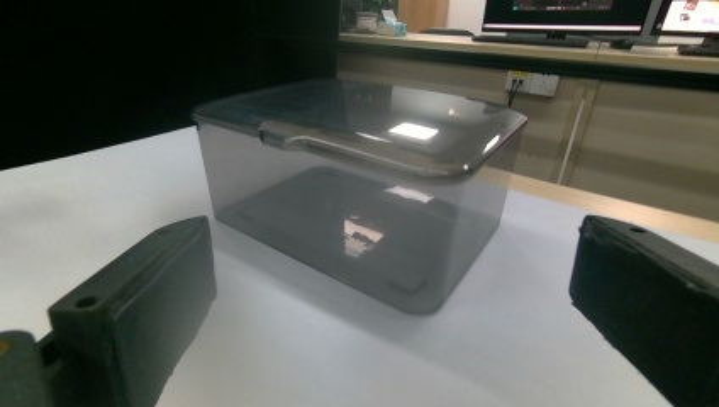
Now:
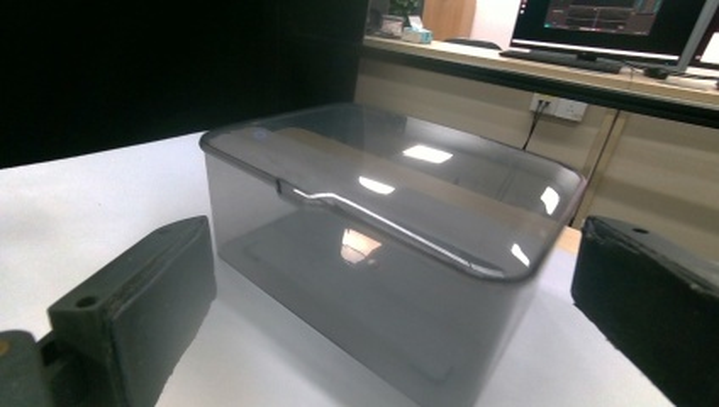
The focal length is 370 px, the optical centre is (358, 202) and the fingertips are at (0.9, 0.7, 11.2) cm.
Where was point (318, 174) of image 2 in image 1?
[296, 124]
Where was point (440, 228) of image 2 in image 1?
[399, 149]
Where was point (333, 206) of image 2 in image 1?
[308, 144]
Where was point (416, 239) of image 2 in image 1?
[379, 160]
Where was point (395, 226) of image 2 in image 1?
[363, 153]
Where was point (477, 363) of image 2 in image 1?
[440, 263]
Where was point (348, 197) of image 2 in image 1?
[322, 137]
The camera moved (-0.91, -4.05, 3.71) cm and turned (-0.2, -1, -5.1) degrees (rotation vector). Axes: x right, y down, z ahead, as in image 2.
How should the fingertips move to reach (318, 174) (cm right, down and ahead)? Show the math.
In image 1: (296, 124)
Lens distortion: small
With the camera's turn undone = (296, 124) rotated by (0.2, 1, 5.1) degrees = (310, 118)
Parallax in y = 118 - 174 = -56 px
Pixels from centre = 118 - 202 = -84 px
Depth = (focal length * move down - pixels from centre * move ahead) / parallax = (370 * (-4.05) - (-84) * 3.71) / (-56) = (-1498.5 - (-311.64)) / (-56) = -1186.86 / (-56) = 21.2 cm
Right of the camera = (x - centre x) * depth / focal length = (318 - 358) * 21.2 / 370 = -2.3 cm
Down from the camera = (y - centre y) * depth / focal length = (174 - 202) * 21.2 / 370 = -1.6 cm
From the fingertips = (right, down, depth) - fingertips = (-2.3, -1.6, 21.2) - (0.9, 0.7, 11.2) = (-3.2, -2.3, 10.0) cm
Between the fingers? no
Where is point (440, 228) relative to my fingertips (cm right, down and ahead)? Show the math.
In image 1: (399, 149)
Lens distortion: small
With the camera's turn undone = (399, 149) rotated by (0.2, 1, 5.1) degrees = (410, 152)
Parallax in y = 152 - 228 = -76 px
Pixels from centre = 152 - 202 = -50 px
Depth = (focal length * move down - pixels from centre * move ahead) / parallax = (370 * (-4.05) - (-50) * 3.71) / (-76) = (-1498.5 - (-185.5)) / (-76) = -1313 / (-76) = 17.3 cm
Right of the camera = (x - centre x) * depth / focal length = (440 - 358) * 17.3 / 370 = 3.8 cm
Down from the camera = (y - centre y) * depth / focal length = (228 - 202) * 17.3 / 370 = 1.2 cm
From the fingertips = (right, down, depth) - fingertips = (3.8, 1.2, 17.3) - (0.9, 0.7, 11.2) = (2.9, 0.5, 6.1) cm
Between the fingers? no
